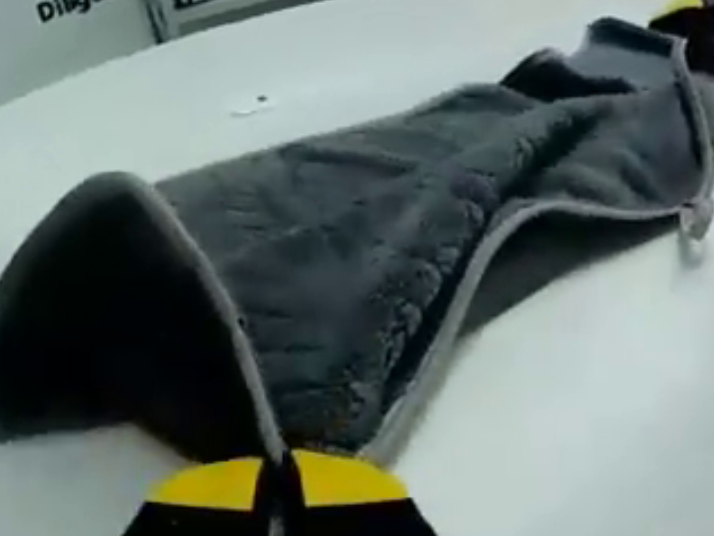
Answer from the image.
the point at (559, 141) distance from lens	24.5 centimeters
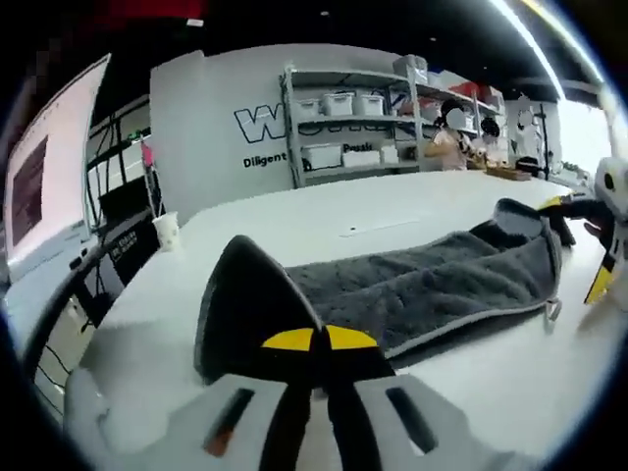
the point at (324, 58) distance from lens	201.7 centimeters
